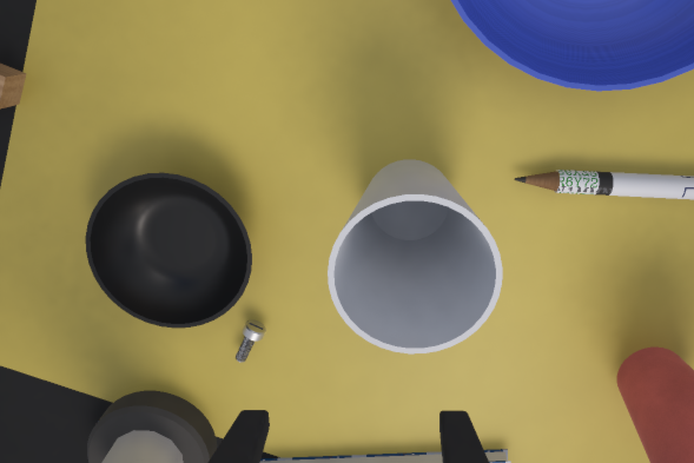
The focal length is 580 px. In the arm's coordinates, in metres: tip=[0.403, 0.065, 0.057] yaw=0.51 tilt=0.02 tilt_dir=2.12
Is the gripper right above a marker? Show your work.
Marker: at (640, 185)
Going straight down, the gripper lands at: (375, 209)
Error right in the picture ~ 0.158 m
Error up in the picture ~ -0.020 m, ignoring height (the point only appears above the landing spot because of the viewpoint)
Picture right, in the arm's axes = (cos(yaw), sin(yaw)) = (cos(0.51), sin(0.51)) = (0.873, 0.488)
Picture up, in the arm's axes = (-sin(yaw), cos(yaw)) = (-0.488, 0.873)
Move = error right * picture right + error up * picture up = 0.158 * (0.873, 0.488) + (-0.020) * (-0.488, 0.873) = (0.148, 0.060) m
New position = tip + move = (0.403, 0.065) + (0.148, 0.060) = (0.551, 0.125) m
Distance to move = sqrt(0.148**2 + 0.060**2) = 0.160 m
Lined up (within 0.02 m)? 0.160 >= 0.02, so no
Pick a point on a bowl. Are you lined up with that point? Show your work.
Bowl: at (169, 250)
Going straight down, the gripper lands at: (375, 209)
Error right in the picture ~ -0.144 m
Error up in the picture ~ -0.064 m
Picture right, in the arm's axes = (cos(yaw), sin(yaw)) = (cos(0.51), sin(0.51)) = (0.873, 0.488)
Picture up, in the arm's axes = (-sin(yaw), cos(yaw)) = (-0.488, 0.873)
Move = error right * picture right + error up * picture up = -0.144 * (0.873, 0.488) + (-0.064) * (-0.488, 0.873) = (-0.094, -0.126) m
New position = tip + move = (0.403, 0.065) + (-0.094, -0.126) = (0.309, -0.061) m
Distance to move = sqrt((-0.094)**2 + (-0.126)**2) = 0.157 m
Lined up (within 0.02 m)? 0.157 >= 0.02, so no
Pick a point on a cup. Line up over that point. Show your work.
Cup: at (414, 263)
Going straight down, the gripper lands at: (375, 209)
Error right in the picture ~ 0.020 m
Error up in the picture ~ -0.061 m
Picture right, in the arm's axes = (cos(yaw), sin(yaw)) = (cos(0.51), sin(0.51)) = (0.873, 0.488)
Picture up, in the arm's axes = (-sin(yaw), cos(yaw)) = (-0.488, 0.873)
Move = error right * picture right + error up * picture up = 0.020 * (0.873, 0.488) + (-0.061) * (-0.488, 0.873) = (0.047, -0.043) m
New position = tip + move = (0.403, 0.065) + (0.047, -0.043) = (0.450, 0.022) m
Distance to move = sqrt(0.047**2 + (-0.043)**2) = 0.064 m
Lined up before the move (within 0.02 m)? 0.064 >= 0.02, so no
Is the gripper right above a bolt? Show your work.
Bolt: at (251, 335)
Going straight down, the gripper lands at: (375, 209)
Error right in the picture ~ -0.090 m
Error up in the picture ~ -0.122 m
Picture right, in the arm's axes = (cos(yaw), sin(yaw)) = (cos(0.51), sin(0.51)) = (0.873, 0.488)
Picture up, in the arm's axes = (-sin(yaw), cos(yaw)) = (-0.488, 0.873)
Move = error right * picture right + error up * picture up = -0.090 * (0.873, 0.488) + (-0.122) * (-0.488, 0.873) = (-0.019, -0.150) m
New position = tip + move = (0.403, 0.065) + (-0.019, -0.150) = (0.384, -0.085) m
Distance to move = sqrt((-0.019)**2 + (-0.150)**2) = 0.151 m
Lined up (within 0.02 m)? 0.151 >= 0.02, so no
